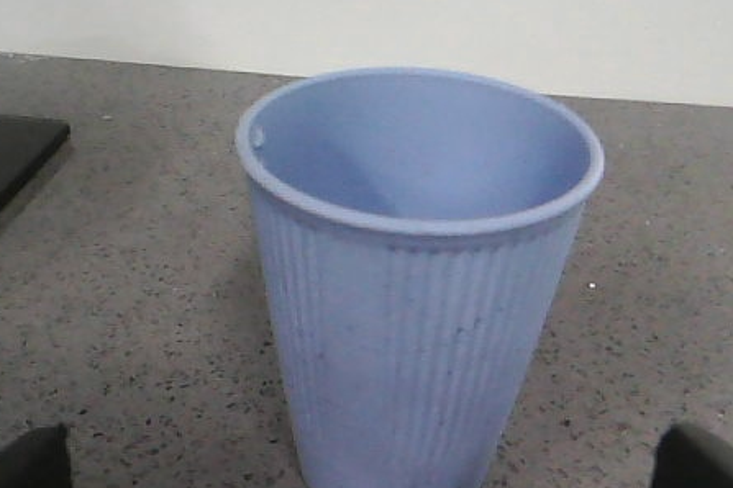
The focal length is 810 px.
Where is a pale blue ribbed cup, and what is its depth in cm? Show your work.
Position in the image: (418, 194)
Edges: (403, 69), (484, 477)
Span in pixels = √((484 - 403)² + (477 - 69)²) = 416 px
True span ≈ 11.1 cm
Depth = focal length · true span / span in pixels = 810 · 11.1 / 416 = 21.6 cm
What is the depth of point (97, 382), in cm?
26.4
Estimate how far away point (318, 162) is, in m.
0.215
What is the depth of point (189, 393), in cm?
26.0
